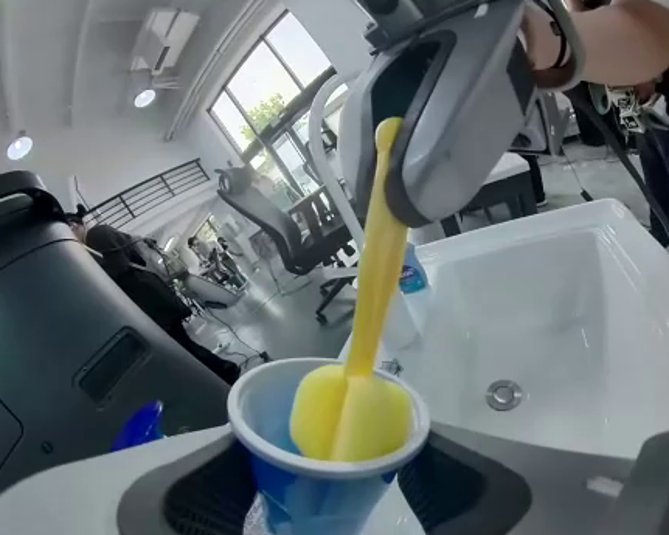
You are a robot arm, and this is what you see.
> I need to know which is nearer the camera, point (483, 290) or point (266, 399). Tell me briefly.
It's point (266, 399).
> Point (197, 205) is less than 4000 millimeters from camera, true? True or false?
false
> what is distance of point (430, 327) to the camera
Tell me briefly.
That's 348 millimeters.
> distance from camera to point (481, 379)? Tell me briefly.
Point (481, 379) sits about 329 millimeters away.
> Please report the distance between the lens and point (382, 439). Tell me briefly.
Roughly 55 millimeters from the viewpoint.
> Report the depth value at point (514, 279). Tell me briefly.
The camera is 355 millimeters from point (514, 279).
